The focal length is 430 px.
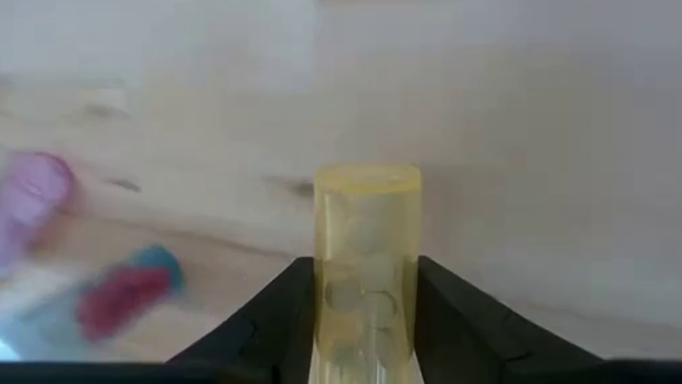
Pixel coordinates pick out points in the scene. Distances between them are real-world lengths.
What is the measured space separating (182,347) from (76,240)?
0.07 meters

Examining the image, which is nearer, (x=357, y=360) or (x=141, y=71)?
(x=357, y=360)

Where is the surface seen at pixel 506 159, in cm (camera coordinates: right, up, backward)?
(4.1, 0.8, -10.9)

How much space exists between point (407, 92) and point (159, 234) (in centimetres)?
10.9

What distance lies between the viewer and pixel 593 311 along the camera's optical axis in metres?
0.11

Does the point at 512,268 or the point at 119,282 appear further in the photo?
the point at 119,282

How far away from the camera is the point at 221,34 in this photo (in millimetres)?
128

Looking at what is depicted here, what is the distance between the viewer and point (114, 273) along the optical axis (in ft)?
0.48

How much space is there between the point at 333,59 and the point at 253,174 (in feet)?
0.15

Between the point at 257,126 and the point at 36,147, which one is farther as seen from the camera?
the point at 36,147

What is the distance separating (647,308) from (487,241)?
4.0 cm

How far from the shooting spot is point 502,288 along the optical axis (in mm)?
119

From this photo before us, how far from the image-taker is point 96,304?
5.33 inches

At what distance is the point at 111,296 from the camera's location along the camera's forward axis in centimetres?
14.0

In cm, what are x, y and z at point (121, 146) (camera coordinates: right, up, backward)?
(-8.2, 1.7, -15.7)

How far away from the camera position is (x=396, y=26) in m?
0.11

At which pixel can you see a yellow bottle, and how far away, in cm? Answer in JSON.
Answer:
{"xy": [367, 293], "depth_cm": 9.6}

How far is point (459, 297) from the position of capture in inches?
3.15
